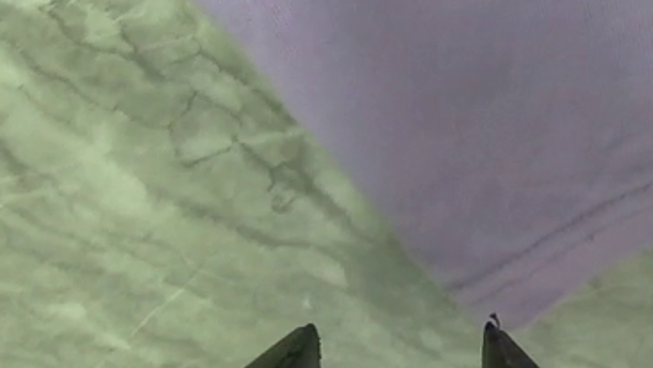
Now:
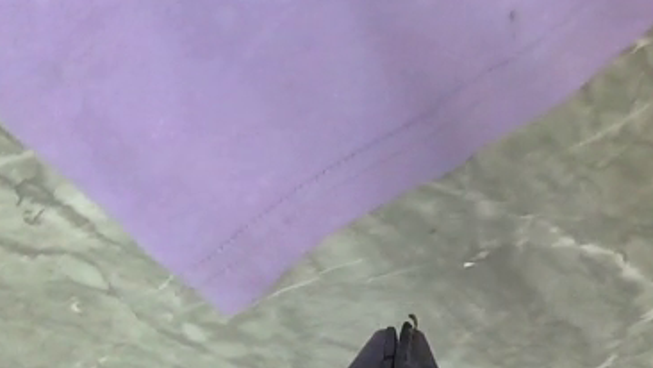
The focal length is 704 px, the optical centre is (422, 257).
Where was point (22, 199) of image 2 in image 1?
[274, 183]
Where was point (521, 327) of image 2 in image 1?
out of view
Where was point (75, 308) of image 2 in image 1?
[307, 303]
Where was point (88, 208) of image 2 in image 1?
[349, 198]
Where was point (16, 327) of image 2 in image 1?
[238, 318]
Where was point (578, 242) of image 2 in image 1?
out of view
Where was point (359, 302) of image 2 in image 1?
[627, 323]
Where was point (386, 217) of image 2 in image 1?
out of view
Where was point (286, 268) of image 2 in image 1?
[558, 282]
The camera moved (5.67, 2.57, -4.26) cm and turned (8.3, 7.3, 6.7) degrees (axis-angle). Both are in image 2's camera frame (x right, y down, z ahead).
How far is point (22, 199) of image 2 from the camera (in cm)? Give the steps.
Same point in image 1: (274, 183)
Lens distortion: small
Without the rotation = (274, 183) rotated by (-8.3, -7.3, -6.7) degrees = (176, 308)
Shift in x = 176 − 22 = 154 px
Pixels from centre = 176 − 422 = -246 px
Depth = (focal length × move right − pixels from centre × move ahead) / shift = (704 × 5.67 − (-246) × (-4.26)) / 154 = (3991.68 − 1047.96) / 154 = 2943.72 / 154 = 19.1 cm
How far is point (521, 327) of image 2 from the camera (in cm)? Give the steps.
Same point in image 1: out of view, so can't triangulate
Estimated depth ≈ 26.6 cm
